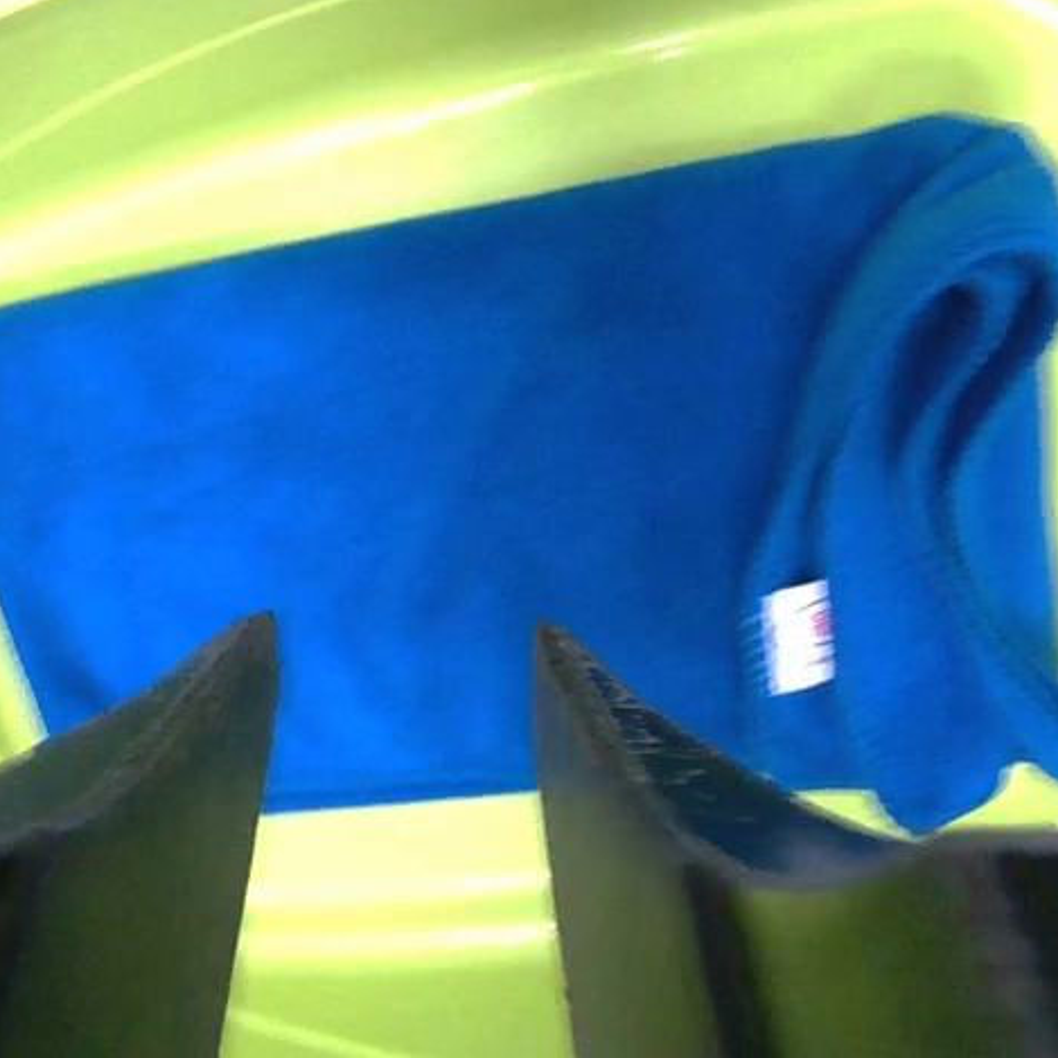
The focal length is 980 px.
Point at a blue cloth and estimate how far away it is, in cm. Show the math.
Position in the image: (610, 404)
Edge pixels: (24, 663), (1040, 462)
Apparent size = √((1040 − 24)² + (663 − 462)²) = 1036 px
True size ≈ 25.5 cm
Depth = focal length × true size / apparent size = 980 × 25.5 / 1036 = 24.1 cm
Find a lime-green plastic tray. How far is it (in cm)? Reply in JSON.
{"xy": [30, 134], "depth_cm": 20.6}
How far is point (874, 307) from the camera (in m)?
0.196
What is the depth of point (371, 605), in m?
0.244
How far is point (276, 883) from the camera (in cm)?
29.7
